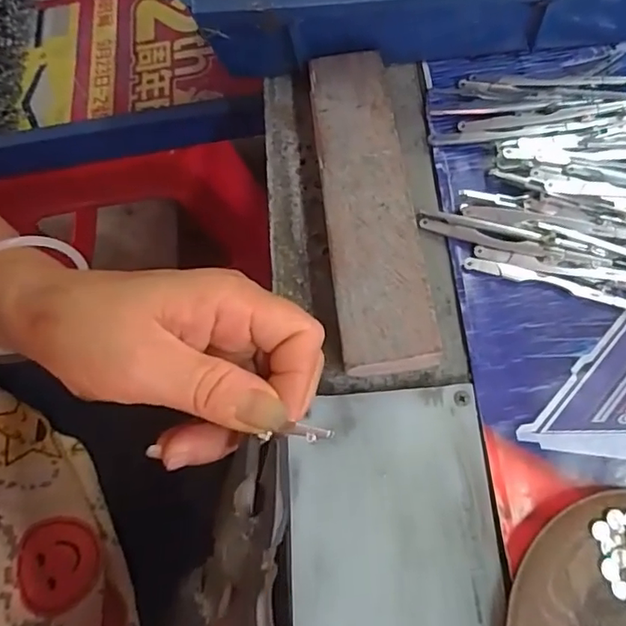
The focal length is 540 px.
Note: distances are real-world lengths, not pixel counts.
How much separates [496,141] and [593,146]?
0.179 ft

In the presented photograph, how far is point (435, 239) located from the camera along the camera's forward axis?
12.08 inches

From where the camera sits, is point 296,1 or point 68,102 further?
point 68,102

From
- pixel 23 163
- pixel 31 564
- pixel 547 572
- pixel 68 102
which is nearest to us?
pixel 547 572

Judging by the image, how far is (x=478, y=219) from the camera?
292 mm

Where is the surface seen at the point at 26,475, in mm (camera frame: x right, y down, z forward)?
(-159, 85, 355)

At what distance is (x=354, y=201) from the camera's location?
0.934ft

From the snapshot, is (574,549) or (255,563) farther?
(574,549)

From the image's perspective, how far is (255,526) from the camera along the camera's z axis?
8.60 inches

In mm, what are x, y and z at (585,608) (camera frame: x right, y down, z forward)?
(121, 124, 252)

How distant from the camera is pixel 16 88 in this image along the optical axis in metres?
0.58

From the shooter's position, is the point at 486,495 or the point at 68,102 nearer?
the point at 486,495

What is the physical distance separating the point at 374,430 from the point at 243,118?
0.30m

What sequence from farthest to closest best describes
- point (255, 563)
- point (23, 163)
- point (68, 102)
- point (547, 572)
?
point (68, 102) > point (23, 163) > point (547, 572) > point (255, 563)

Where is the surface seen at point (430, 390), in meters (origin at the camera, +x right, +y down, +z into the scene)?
(0.061, 0.035, 0.279)

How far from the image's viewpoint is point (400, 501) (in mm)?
274

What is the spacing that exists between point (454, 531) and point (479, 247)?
139 millimetres

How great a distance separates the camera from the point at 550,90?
30.1 centimetres

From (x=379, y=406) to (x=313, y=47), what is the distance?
209 millimetres

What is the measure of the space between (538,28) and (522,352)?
0.19 meters

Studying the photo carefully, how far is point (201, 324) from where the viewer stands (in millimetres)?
227

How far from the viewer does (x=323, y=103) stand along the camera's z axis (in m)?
0.30

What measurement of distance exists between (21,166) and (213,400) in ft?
1.45
